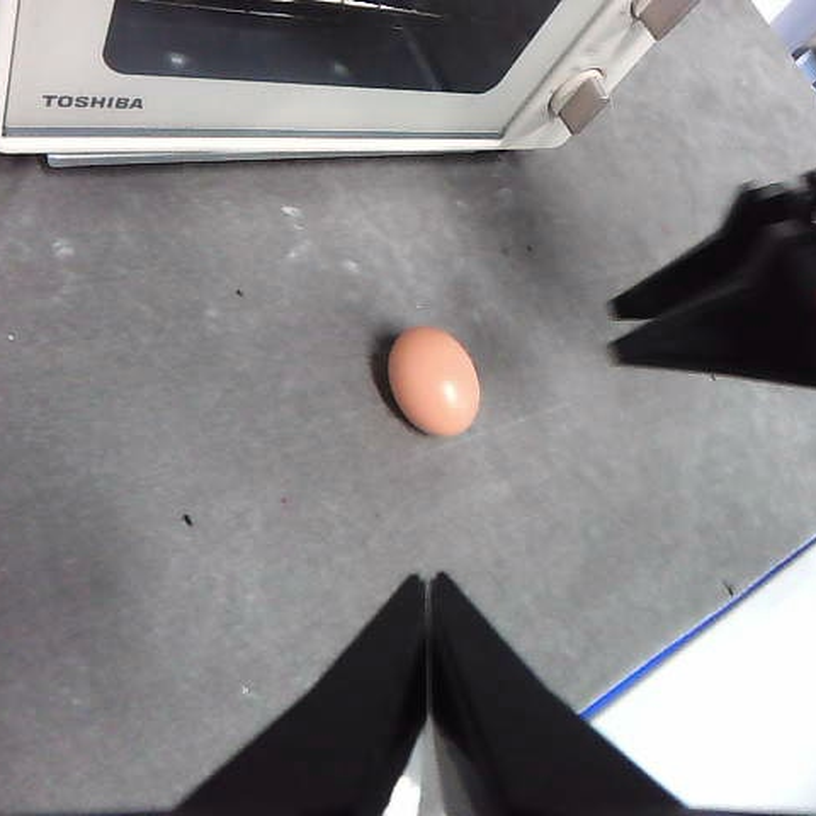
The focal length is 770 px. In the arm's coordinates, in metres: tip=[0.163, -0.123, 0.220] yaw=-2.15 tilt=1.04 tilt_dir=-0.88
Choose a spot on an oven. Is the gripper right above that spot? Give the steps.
Oven: pixel (300, 114)
Going straight down, the gripper lands at: (174, 794)
Gap right in the picture ≈ -0.006 m (as if seen from straight overhead; perspective puts the point's pixel right of the landing spot)
Gap up in the picture ≈ 0.297 m
Picture right, in the arm's axes = (cos(yaw), sin(yaw)) = (cos(-2.15), sin(-2.15)) = (-0.547, -0.837)
Picture up, in the arm's axes = (-sin(yaw), cos(yaw)) = (0.837, -0.547)
Move = gap right × picture right + gap up × picture up = -0.006 × (-0.547, -0.837) + 0.297 × (0.837, -0.547) = (0.252, -0.157) m
Target = tip + move = (0.163, -0.123) + (0.252, -0.157) = (0.415, -0.280) m
Distance to move = √(0.252² + (-0.157)²) = 0.297 m
Lined up (within 0.02 m)? 0.297 ≥ 0.02, so no
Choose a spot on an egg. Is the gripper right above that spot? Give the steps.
Egg: pixel (434, 379)
Going straight down, the gripper lands at: (174, 794)
Gap right in the picture ≈ 0.084 m
Gap up in the picture ≈ 0.183 m
Picture right, in the arm's axes = (cos(yaw), sin(yaw)) = (cos(-2.15), sin(-2.15)) = (-0.547, -0.837)
Picture up, in the arm's axes = (-sin(yaw), cos(yaw)) = (0.837, -0.547)
Move = gap right × picture right + gap up × picture up = 0.084 × (-0.547, -0.837) + 0.183 × (0.837, -0.547) = (0.107, -0.170) m
Target = tip + move = (0.163, -0.123) + (0.107, -0.170) = (0.270, -0.293) m
Distance to move = √(0.107² + (-0.170)²) = 0.201 m
Lined up (within 0.02 m)? 0.201 ≥ 0.02, so no
